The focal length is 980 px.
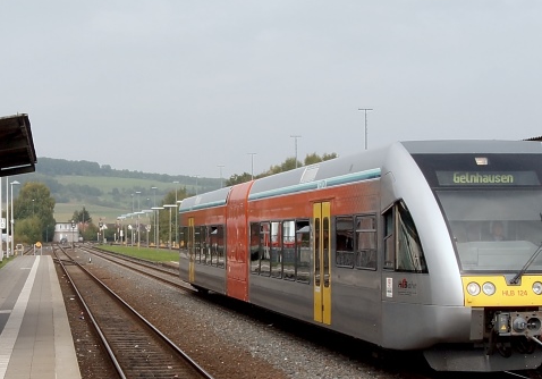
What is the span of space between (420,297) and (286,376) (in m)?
2.60

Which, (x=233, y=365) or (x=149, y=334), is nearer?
(x=233, y=365)

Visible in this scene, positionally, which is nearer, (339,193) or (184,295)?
(339,193)

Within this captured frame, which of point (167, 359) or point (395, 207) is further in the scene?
point (167, 359)

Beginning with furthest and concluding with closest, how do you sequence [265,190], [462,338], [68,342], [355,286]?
[265,190] → [68,342] → [355,286] → [462,338]

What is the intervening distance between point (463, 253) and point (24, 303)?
1734cm

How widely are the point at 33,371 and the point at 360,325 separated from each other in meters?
4.42

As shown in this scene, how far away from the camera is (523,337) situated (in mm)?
11697

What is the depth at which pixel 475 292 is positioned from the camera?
11353 millimetres

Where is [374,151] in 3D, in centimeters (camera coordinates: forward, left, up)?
(1322, -135, 50)

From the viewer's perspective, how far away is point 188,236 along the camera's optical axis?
28892 millimetres

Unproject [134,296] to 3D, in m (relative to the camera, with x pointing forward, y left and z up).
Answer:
(29.66, 4.17, -3.28)

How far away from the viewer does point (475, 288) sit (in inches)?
447

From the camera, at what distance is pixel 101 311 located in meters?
24.3

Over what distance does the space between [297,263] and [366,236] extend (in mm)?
3702

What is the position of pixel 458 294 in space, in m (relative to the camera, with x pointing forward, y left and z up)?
(11.32, -2.10, -1.19)

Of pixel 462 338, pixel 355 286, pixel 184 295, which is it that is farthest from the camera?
pixel 184 295

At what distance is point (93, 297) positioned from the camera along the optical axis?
2925cm

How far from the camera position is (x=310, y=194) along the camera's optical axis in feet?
52.5

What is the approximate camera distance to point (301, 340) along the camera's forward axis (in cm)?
1739

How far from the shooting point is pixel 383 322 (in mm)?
12427

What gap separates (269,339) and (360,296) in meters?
4.50

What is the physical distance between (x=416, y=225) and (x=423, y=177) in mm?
615
